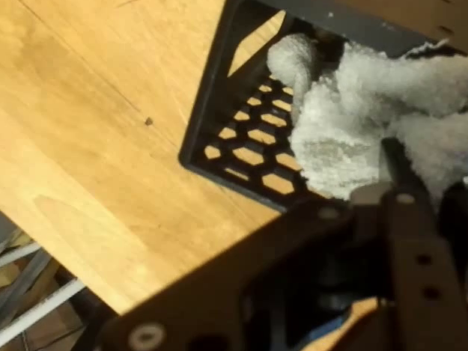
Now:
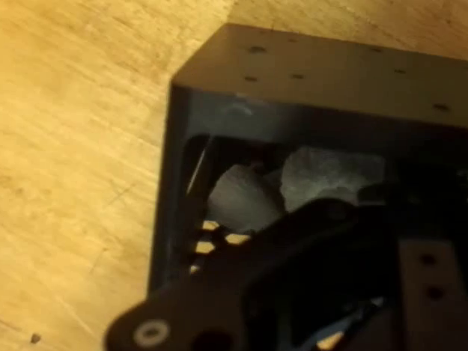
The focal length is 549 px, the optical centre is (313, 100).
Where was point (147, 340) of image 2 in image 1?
on the gripper
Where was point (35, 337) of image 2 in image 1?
[149, 120]
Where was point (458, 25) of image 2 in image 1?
out of view
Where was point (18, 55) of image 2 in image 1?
out of view
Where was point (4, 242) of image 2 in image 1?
[143, 37]
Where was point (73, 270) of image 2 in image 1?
[189, 76]
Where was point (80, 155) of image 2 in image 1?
out of view
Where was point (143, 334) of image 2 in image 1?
on the gripper
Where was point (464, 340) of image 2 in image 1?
on the gripper
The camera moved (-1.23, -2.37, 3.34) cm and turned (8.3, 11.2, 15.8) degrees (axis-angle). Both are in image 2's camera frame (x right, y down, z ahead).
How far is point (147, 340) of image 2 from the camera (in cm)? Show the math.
Match in image 1: it moves with the camera, so can't triangulate
Depth by eye ~ 8.4 cm
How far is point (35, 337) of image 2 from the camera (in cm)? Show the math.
Match in image 1: (149, 120)
Lens distortion: small
Corrected for the turn = (149, 120) rotated by (-8.3, -11.2, -15.8) degrees = (44, 270)
Parallax in y = 270 - 337 = -67 px
Pixels from centre = 270 - 100 = 170 px
Depth = (focal length * move down - pixels from centre * move ahead) / parallax = (549 * (-2.37) - 170 * 3.34) / (-67) = (-1301.13 - 567.8) / (-67) = -1868.93 / (-67) = 27.9 cm
